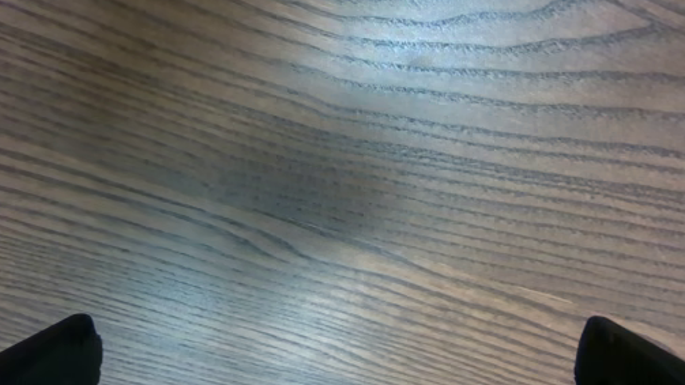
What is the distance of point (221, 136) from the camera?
0.167 m

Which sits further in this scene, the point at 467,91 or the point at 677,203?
the point at 677,203

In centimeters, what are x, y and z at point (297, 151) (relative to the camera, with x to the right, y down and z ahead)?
(-1.8, -1.6, 17.2)

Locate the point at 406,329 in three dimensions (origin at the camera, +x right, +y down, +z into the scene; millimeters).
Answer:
(29, 64, 207)

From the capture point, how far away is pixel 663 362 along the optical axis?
7.2 centimetres

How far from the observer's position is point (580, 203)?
0.638 ft

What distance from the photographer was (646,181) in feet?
0.638

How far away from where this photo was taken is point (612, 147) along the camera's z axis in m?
0.187

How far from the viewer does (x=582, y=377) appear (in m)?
0.094

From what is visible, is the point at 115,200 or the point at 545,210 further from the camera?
the point at 545,210

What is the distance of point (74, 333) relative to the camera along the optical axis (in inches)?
3.20

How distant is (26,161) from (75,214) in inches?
1.04

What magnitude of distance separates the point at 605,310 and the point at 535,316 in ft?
0.114

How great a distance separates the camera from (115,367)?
197 millimetres

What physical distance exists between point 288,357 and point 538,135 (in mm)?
146

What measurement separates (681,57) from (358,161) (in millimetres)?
133

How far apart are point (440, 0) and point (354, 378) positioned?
170mm

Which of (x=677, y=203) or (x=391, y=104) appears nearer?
(x=391, y=104)

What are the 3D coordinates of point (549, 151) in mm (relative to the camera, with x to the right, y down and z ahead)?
(85, -17, 184)

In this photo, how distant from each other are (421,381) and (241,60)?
17.1 centimetres

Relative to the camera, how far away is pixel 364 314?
202 millimetres
